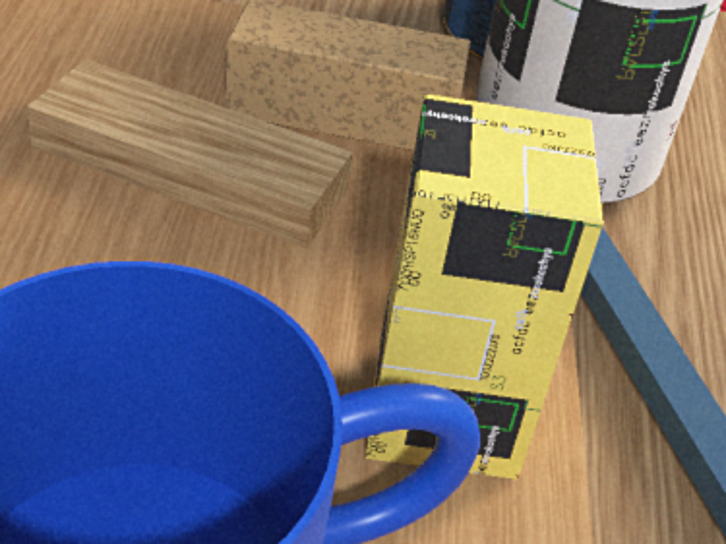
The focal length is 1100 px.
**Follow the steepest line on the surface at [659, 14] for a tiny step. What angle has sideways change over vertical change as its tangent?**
about 0°

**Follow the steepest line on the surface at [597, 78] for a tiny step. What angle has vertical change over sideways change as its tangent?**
about 90°

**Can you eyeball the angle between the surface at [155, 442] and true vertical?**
about 2°

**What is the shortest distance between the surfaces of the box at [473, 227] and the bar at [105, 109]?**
about 0.048 meters

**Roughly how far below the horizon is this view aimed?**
about 44°

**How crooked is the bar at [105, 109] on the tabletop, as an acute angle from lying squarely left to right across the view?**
about 23°

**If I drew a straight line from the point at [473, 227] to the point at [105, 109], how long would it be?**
about 0.176 meters

